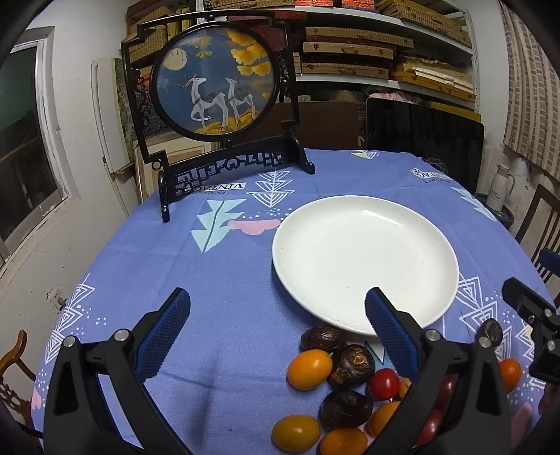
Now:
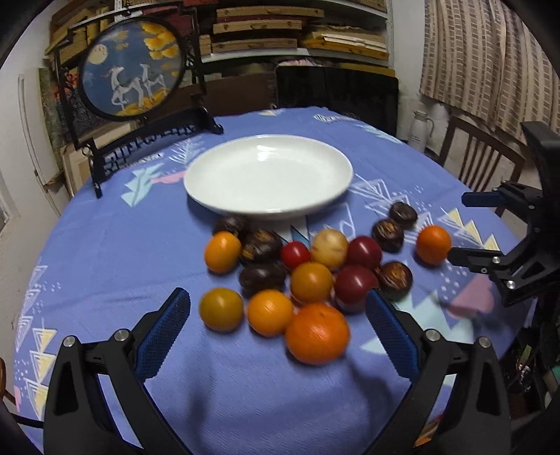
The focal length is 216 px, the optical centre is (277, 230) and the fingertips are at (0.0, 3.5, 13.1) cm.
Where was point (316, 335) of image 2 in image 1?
out of view
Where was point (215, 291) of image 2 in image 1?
[294, 418]
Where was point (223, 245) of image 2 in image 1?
[315, 366]
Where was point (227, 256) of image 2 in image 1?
[315, 377]
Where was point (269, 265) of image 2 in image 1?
[358, 398]
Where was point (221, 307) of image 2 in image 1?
[298, 436]
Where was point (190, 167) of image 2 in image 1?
[279, 223]
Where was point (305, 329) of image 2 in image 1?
out of view
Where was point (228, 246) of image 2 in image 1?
[319, 368]
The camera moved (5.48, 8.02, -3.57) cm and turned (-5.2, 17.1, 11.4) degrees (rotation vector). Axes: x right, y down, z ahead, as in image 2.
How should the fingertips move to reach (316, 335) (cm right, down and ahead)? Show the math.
Match in image 1: out of view, so can't triangulate
Depth: about 12.2 cm
Right of the camera: about 2.5 cm
Down from the camera: about 6.6 cm
From the fingertips = (right, down, depth) - fingertips = (2.5, 6.6, 12.2) - (0.0, 3.5, 13.1) = (2.5, 3.1, -0.9) cm
Between the fingers? no
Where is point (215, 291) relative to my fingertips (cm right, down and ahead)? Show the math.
Match in image 1: (294, 418)
Lens distortion: too large to triangulate
Depth: about 16.0 cm
Right of the camera: about -4.9 cm
Down from the camera: about 4.8 cm
From the fingertips = (right, down, depth) - fingertips = (-4.9, 4.8, 16.0) - (0.0, 3.5, 13.1) = (-4.9, 1.3, 2.9) cm
Between the fingers? no
